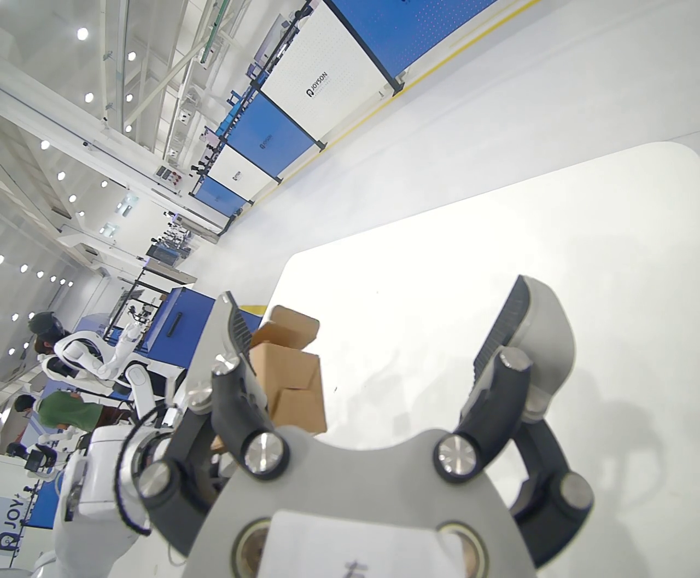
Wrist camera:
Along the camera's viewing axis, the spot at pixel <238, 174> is 484 centimetres out.
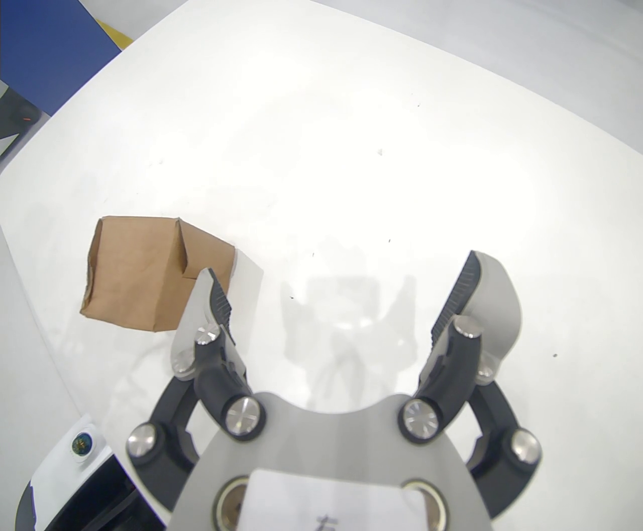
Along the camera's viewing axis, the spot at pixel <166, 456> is 6 centimetres out.
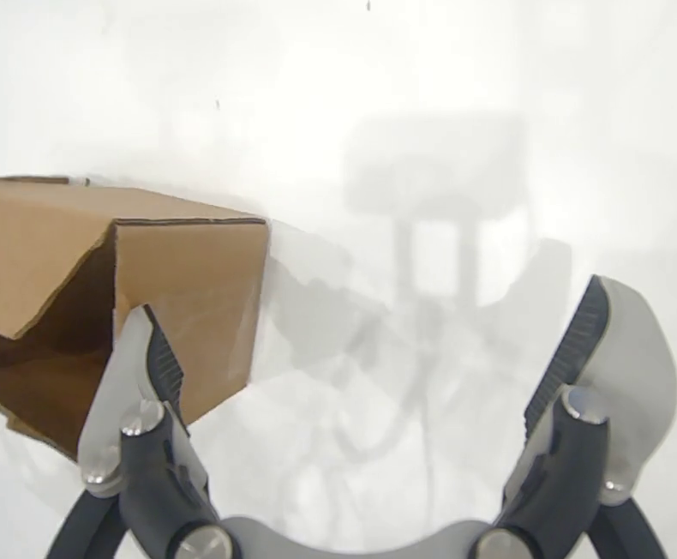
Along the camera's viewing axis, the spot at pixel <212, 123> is 19 centimetres out.
